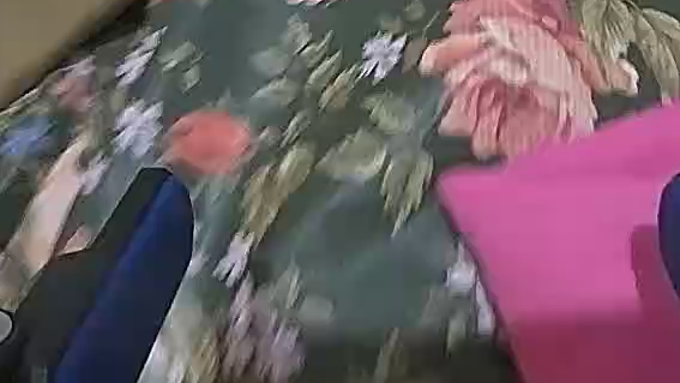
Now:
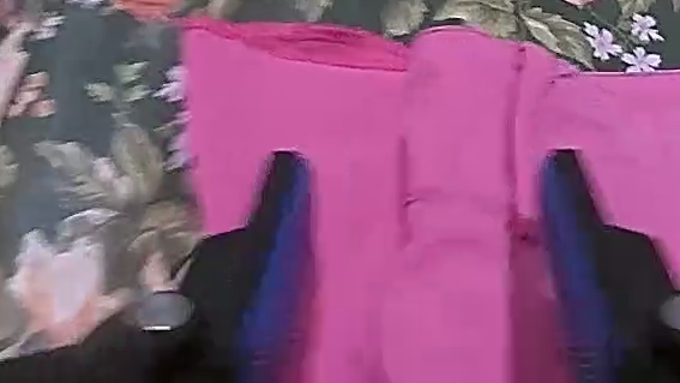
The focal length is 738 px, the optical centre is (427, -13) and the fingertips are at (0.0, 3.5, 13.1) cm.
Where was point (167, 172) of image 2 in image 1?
[224, 376]
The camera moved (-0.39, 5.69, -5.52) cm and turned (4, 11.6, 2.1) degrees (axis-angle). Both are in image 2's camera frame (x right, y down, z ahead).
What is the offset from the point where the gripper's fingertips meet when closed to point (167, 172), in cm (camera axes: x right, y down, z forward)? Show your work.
In image 1: (224, 376)
Lens distortion: too large to triangulate
Depth by eye ≈ 19.8 cm
Right of the camera ≈ -7.5 cm
Down from the camera ≈ 5.3 cm
From the fingertips = (right, down, depth) - fingertips = (-7.5, 5.3, 19.8) - (0.0, 3.5, 13.1) = (-7.5, 1.8, 6.7) cm
Between the fingers? no
